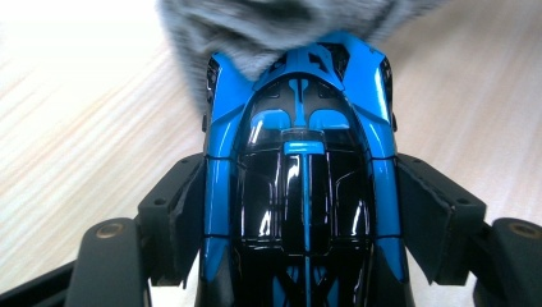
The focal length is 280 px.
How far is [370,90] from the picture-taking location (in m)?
0.088

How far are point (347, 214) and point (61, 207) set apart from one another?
14.2 cm

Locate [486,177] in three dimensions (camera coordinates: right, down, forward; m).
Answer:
(0.120, 0.013, 0.153)

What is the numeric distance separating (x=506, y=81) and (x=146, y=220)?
222 millimetres

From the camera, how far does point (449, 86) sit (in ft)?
0.570

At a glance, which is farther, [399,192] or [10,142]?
[10,142]

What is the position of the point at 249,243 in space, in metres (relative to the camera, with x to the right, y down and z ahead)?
(-0.006, 0.025, 0.078)

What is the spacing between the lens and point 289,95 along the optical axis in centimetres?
8.9

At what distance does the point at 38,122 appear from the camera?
15.5 cm

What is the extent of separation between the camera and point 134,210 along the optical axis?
5.53 inches

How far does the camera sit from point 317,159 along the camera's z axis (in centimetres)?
7.9

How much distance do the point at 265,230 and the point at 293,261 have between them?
11 mm

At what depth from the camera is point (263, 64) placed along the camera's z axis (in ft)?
0.299

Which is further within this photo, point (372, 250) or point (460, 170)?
point (460, 170)

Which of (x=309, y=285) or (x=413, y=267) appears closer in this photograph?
(x=309, y=285)

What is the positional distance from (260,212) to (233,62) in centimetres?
5.0

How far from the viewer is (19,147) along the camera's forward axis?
0.150m
